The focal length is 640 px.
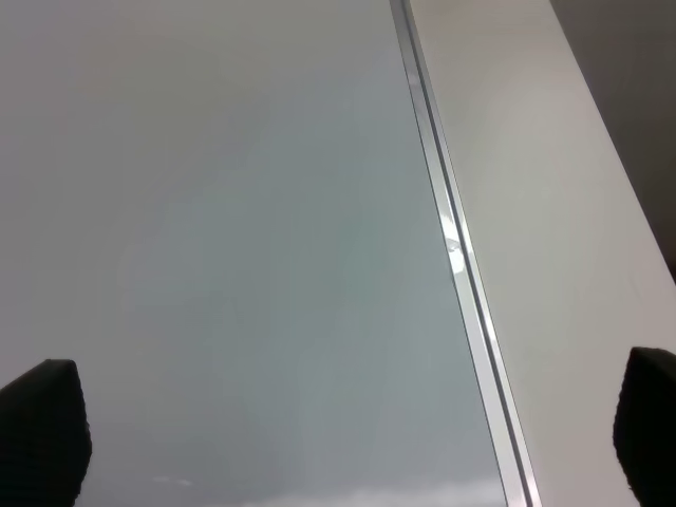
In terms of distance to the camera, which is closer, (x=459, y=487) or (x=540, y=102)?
(x=459, y=487)

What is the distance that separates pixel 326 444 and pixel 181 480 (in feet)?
0.274

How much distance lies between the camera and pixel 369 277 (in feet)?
1.447

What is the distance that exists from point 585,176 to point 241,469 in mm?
323

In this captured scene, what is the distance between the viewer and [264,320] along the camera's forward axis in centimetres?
42.1

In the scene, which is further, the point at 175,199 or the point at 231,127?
the point at 231,127

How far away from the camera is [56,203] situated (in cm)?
47.5

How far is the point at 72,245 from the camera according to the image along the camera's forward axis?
0.454 metres

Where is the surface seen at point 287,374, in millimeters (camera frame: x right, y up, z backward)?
(-33, -75, -399)

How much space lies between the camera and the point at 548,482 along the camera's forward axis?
362 mm

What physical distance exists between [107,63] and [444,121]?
0.295 meters

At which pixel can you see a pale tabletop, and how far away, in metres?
[539,210], 0.470 metres

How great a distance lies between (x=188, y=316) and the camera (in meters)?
0.422

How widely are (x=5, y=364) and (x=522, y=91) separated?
43.5 centimetres

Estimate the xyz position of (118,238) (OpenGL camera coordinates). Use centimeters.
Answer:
(-15.7, 1.1, -45.7)

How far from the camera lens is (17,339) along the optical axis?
0.412 metres

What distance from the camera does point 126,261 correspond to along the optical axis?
0.447 m

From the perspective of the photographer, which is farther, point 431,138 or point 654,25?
point 654,25
